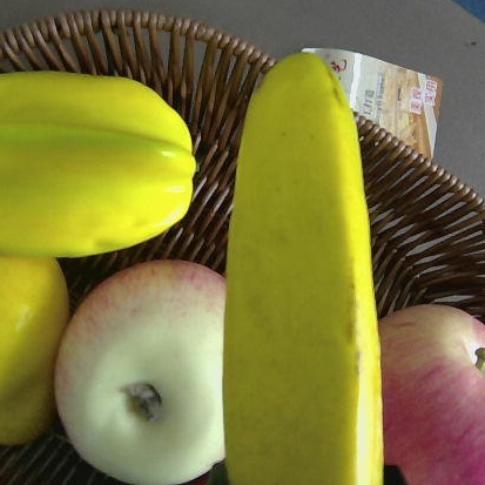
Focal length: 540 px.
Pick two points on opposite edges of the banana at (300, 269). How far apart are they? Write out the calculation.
Physical size ≈ 3.0 cm
Edges: (227, 271), (372, 268)
Size in pixels = √((372 - 227)² + (271 - 268)²) = 145 px
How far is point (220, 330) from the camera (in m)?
0.191
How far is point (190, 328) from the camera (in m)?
0.187
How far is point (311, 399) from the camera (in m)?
0.098
